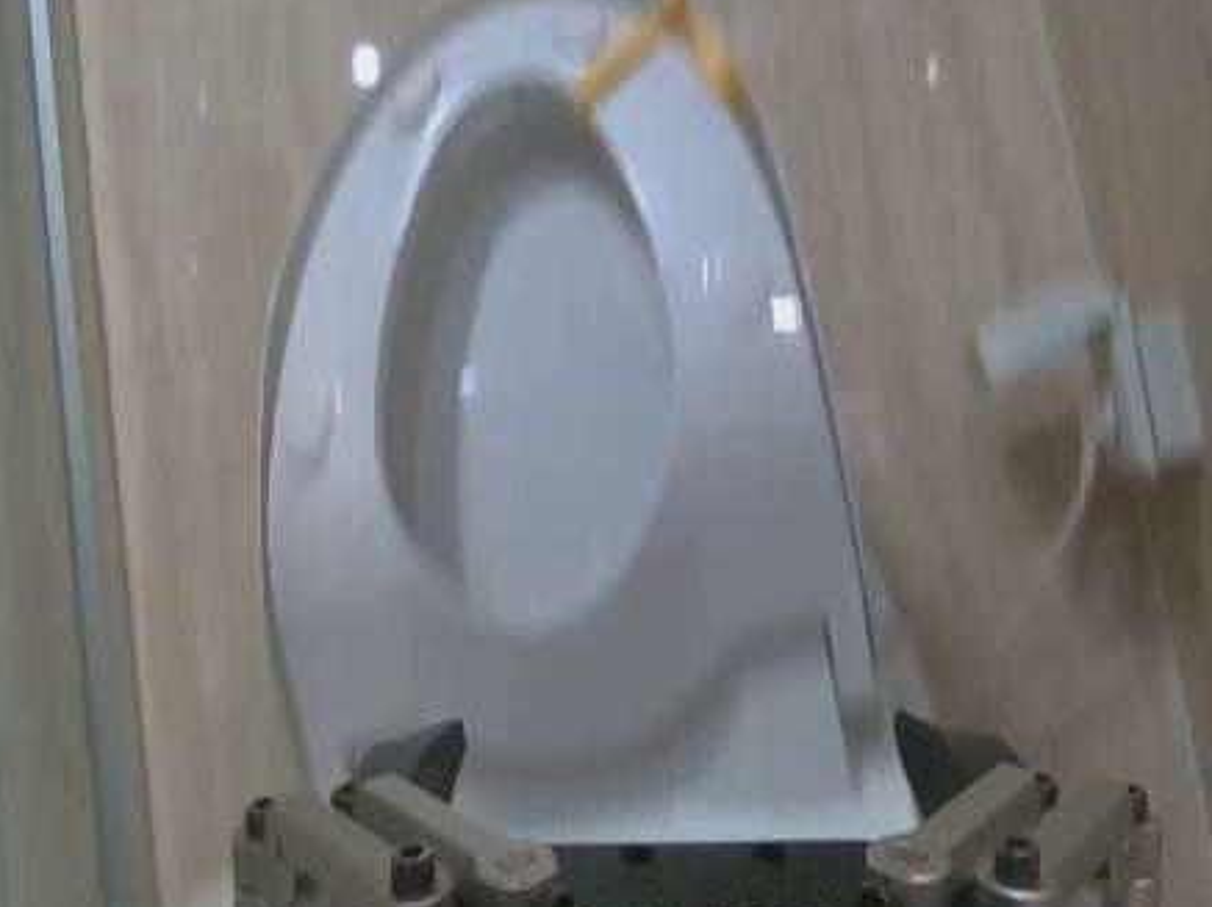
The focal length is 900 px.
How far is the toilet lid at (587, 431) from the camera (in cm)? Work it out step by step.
Real size ≈ 35.9 cm
Edge pixels: (265, 497), (820, 385)
Size in pixels = √((820 − 265)² + (497 − 385)²) = 566 px
Depth = focal length × real size / size in pixels = 900 × 35.9 / 566 = 57.1 cm
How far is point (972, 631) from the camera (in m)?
0.79
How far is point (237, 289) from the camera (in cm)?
99.2
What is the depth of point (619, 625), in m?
0.53
